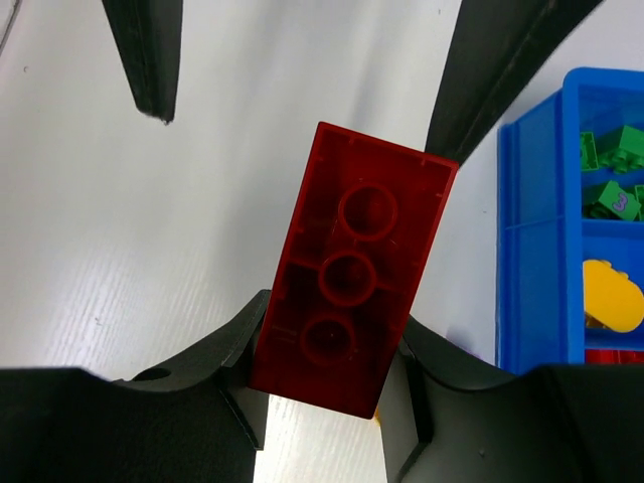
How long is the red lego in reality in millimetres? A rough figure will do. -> About 63 millimetres.
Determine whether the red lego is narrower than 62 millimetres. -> Yes.
